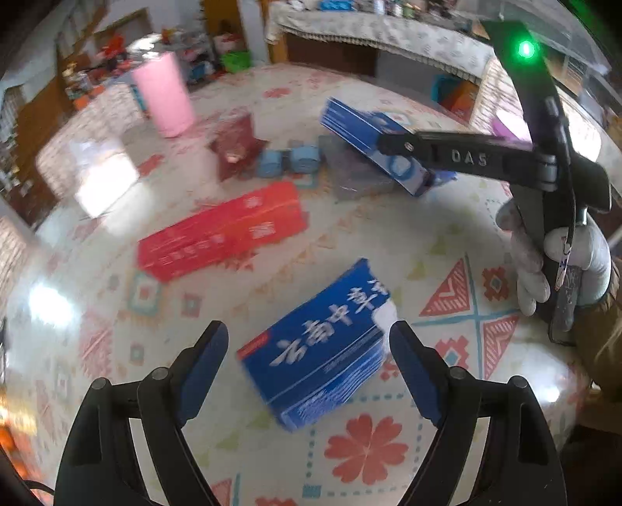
Input: What is the distance between the camera and the dark red snack packet at column 237, row 148? Round it. Answer in a sentence.
Output: I'd say 22cm.
Input: What is the distance between the camera and the red long box at column 222, row 230? Round it. Answer in a sentence.
Output: I'd say 17cm.
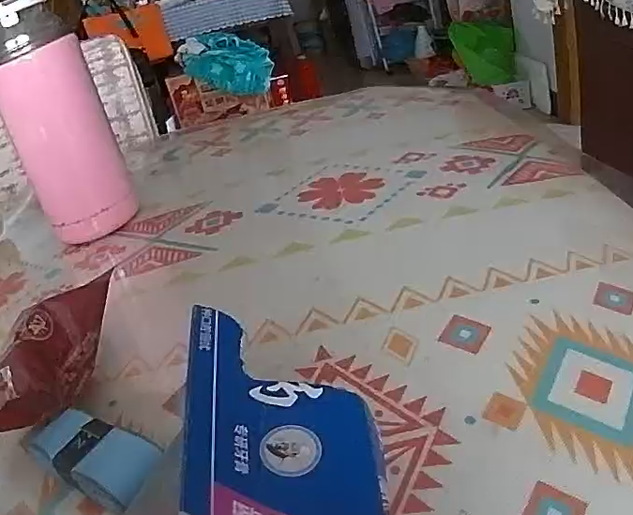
Input: What is the distance between the camera and the pink flask at column 60, row 127? Round it. Answer in a sentence.
Output: I'd say 35cm.
Input: What is the distance between the camera and the spot at column 338, row 315? Round it. Answer in a sentence.
Output: I'd say 25cm.
